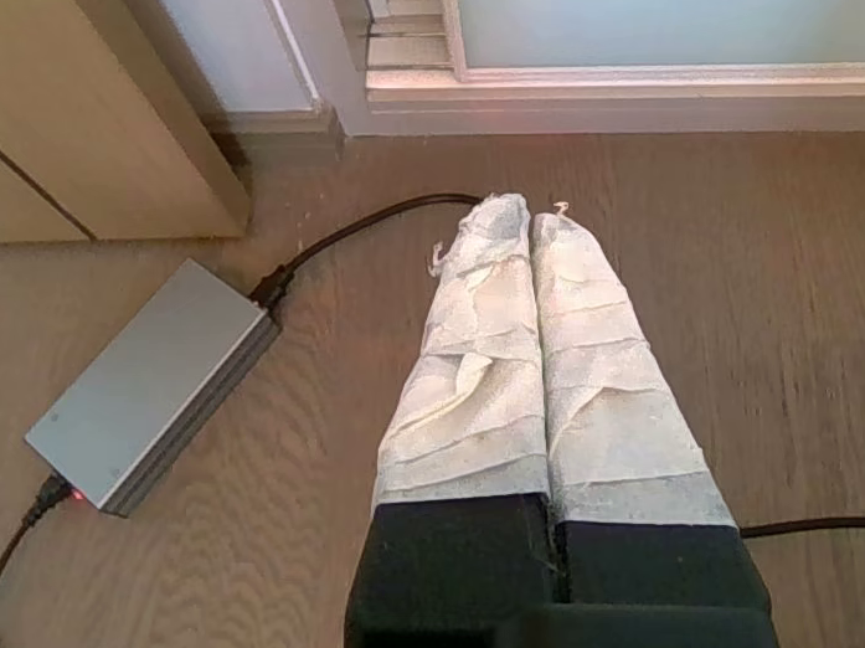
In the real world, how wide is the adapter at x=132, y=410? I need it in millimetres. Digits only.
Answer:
106
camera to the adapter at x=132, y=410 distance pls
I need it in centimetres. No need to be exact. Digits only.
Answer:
68
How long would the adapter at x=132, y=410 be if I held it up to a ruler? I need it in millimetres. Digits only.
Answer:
204
